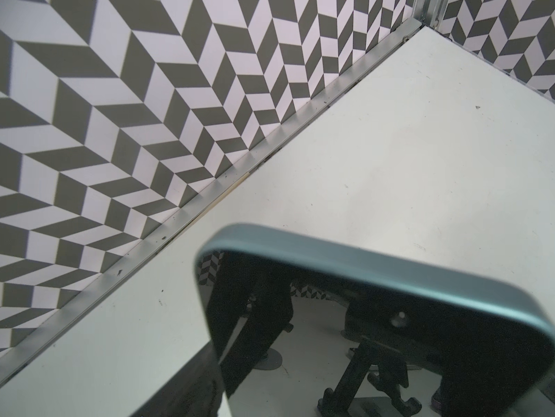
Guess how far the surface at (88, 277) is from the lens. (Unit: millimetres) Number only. 272
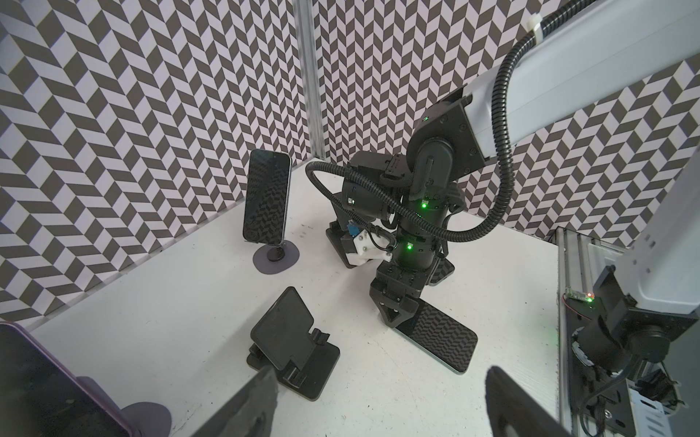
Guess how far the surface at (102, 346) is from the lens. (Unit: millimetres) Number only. 350
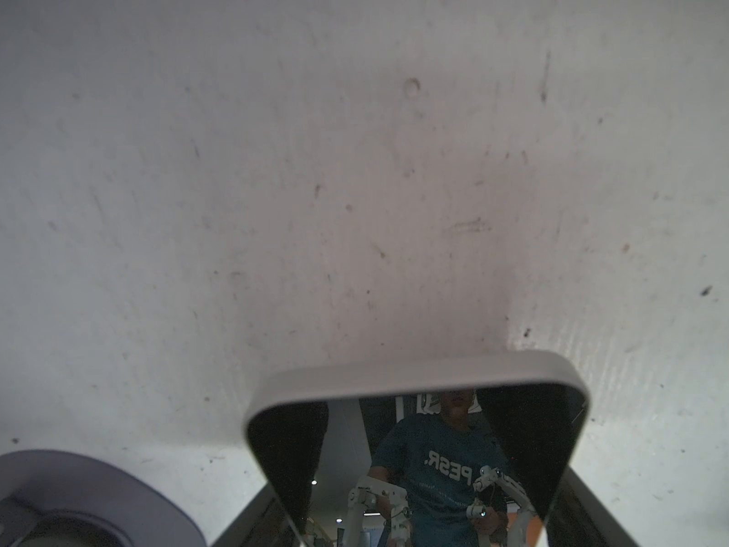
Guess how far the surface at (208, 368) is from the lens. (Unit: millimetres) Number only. 98
